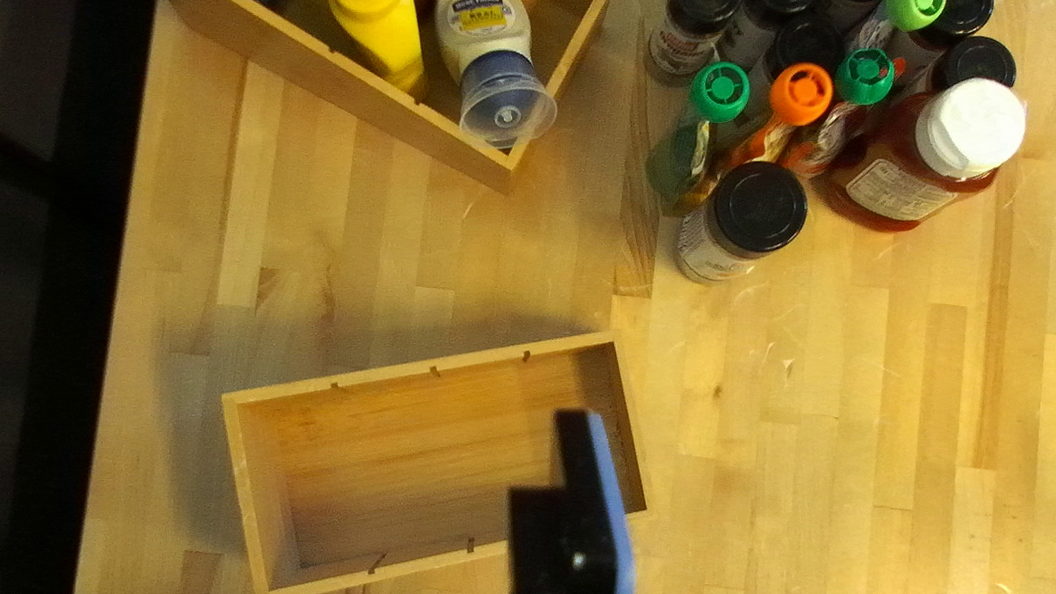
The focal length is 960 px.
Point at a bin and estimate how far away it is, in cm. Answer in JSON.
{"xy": [423, 370], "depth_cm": 59.4}
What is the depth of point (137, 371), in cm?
68.5
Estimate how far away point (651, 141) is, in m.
0.694
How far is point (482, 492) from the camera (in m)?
0.668
